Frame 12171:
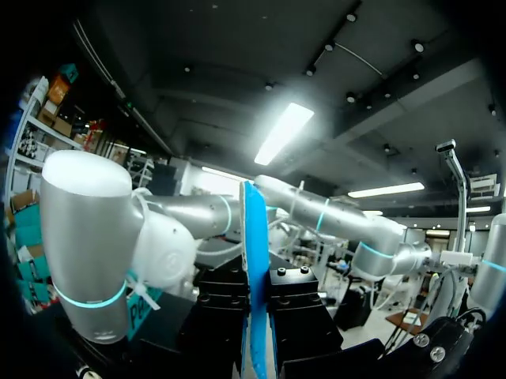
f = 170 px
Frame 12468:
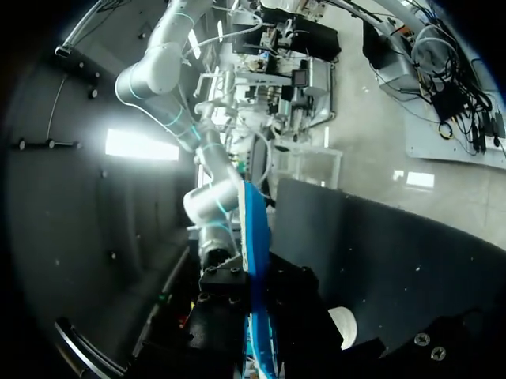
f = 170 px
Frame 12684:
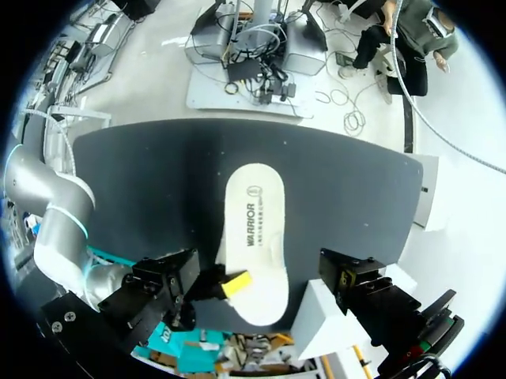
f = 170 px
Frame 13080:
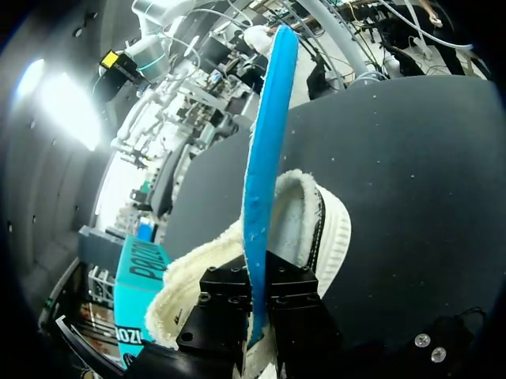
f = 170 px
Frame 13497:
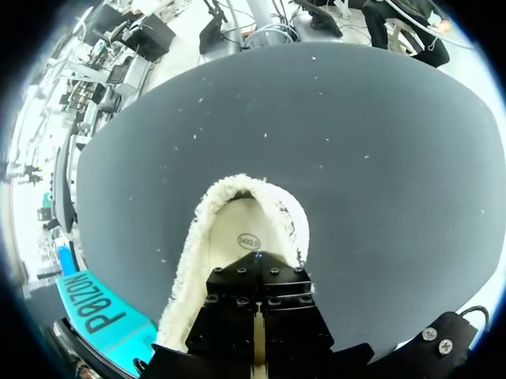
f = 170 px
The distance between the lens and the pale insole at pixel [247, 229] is 0.10 m.
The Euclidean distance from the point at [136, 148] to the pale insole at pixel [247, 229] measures 0.19 m.
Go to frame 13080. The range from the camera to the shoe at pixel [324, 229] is 0.10 m.
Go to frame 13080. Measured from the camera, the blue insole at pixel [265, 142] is 0.07 m away.
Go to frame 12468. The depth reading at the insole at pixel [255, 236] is 0.09 m.
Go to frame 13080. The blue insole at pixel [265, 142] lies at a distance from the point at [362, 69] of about 0.97 m.
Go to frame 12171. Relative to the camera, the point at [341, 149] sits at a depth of 2.58 m.
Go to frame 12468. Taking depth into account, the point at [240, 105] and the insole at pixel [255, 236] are 3.55 m apart.
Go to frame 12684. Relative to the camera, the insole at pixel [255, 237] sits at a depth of 0.19 m.
